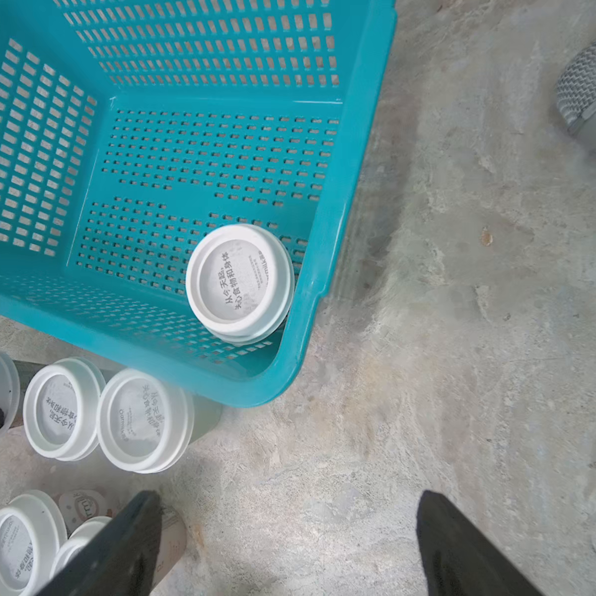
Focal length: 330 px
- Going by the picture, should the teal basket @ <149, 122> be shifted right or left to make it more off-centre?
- Left.
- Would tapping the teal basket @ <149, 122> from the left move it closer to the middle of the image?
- Yes.
